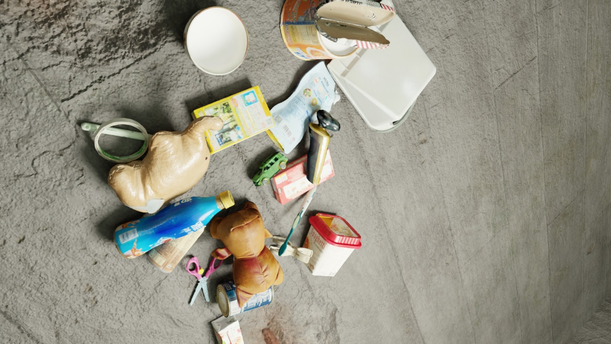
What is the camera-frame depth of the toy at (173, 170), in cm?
77.4
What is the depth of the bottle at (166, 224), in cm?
80.1
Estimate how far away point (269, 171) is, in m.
0.913
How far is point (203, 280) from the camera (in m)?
0.943
